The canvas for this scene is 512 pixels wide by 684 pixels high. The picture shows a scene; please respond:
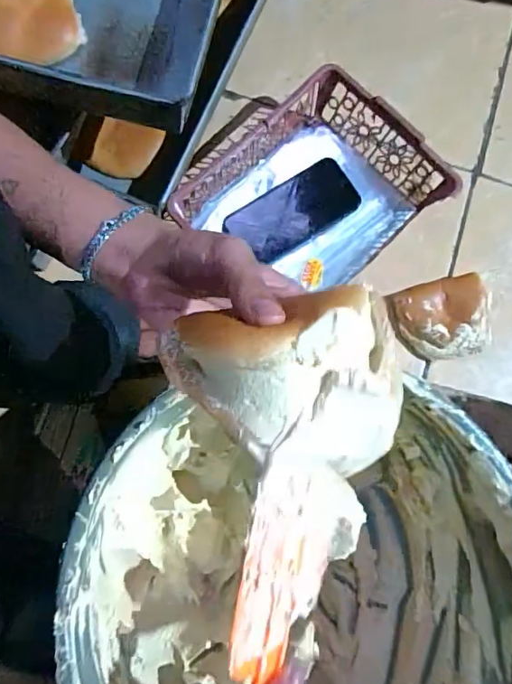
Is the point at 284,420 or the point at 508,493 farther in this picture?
the point at 508,493

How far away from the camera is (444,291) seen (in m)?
0.65

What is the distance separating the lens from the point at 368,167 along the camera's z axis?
2.210ft

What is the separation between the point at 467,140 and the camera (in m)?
0.71

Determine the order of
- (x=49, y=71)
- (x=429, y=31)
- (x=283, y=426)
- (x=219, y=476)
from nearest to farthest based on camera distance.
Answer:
(x=283, y=426) < (x=49, y=71) < (x=219, y=476) < (x=429, y=31)

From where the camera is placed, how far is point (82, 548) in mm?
407

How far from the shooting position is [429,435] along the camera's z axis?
0.51 metres

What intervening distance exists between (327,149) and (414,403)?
13.75 inches

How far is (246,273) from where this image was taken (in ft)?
0.84

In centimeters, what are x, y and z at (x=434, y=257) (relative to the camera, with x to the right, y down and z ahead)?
(23.6, -11.7, 68.9)

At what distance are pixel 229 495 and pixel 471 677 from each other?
269 mm

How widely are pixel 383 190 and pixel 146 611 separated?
57.0 cm

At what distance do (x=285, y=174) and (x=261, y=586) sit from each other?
0.54 metres

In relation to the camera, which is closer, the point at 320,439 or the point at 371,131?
the point at 320,439

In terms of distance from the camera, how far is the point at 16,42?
0.46 m

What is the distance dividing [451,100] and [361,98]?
0.17 metres

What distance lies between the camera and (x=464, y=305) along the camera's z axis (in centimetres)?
63.9

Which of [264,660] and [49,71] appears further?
[49,71]

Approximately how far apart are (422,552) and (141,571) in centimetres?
29.8

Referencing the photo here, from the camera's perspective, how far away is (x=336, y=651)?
0.56 meters

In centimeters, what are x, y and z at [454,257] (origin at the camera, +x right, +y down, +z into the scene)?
(26.7, -11.7, 70.1)

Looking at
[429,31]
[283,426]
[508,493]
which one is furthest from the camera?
[429,31]

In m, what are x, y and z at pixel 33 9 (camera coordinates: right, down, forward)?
(-0.216, -0.322, 0.449)
